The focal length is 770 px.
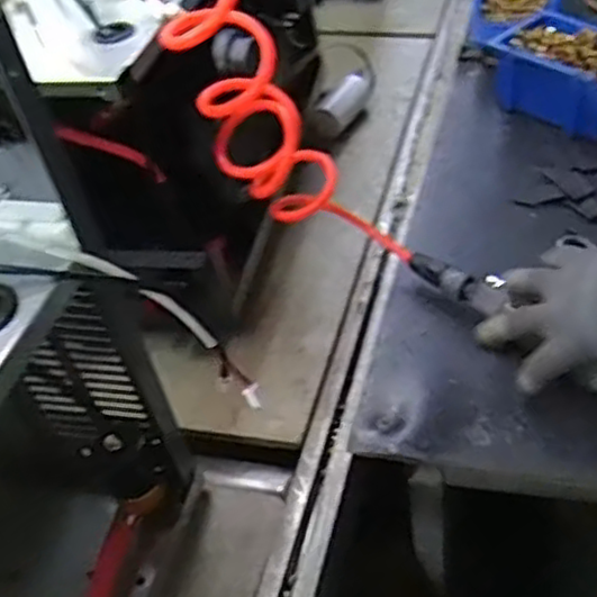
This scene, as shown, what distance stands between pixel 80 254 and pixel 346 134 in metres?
0.59

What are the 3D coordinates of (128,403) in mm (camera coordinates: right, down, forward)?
(-115, 72, 539)

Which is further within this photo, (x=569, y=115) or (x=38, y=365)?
(x=569, y=115)

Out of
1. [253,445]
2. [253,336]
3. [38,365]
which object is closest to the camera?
[38,365]

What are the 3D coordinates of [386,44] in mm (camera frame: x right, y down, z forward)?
(123, -352, 1062)

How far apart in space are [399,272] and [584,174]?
233 millimetres

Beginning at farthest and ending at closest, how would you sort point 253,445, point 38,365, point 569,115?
1. point 569,115
2. point 253,445
3. point 38,365

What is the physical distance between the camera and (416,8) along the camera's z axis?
115.4cm

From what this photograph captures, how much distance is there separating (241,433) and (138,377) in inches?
5.81

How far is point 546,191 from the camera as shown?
771 millimetres

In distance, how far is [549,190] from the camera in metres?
0.77

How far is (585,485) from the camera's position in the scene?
55.0 centimetres

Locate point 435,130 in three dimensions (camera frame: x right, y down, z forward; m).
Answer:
(0.163, -0.199, 0.900)

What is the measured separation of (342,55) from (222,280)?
1.571 feet

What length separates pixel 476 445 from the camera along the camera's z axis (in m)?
0.57

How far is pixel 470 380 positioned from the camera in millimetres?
618

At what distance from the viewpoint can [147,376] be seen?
0.51 m

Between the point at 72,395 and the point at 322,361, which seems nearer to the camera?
the point at 72,395

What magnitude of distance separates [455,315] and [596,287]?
18.9 cm

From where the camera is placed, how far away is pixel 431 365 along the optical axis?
2.082ft

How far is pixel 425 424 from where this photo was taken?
1.941 ft

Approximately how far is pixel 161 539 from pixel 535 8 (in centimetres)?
75.6
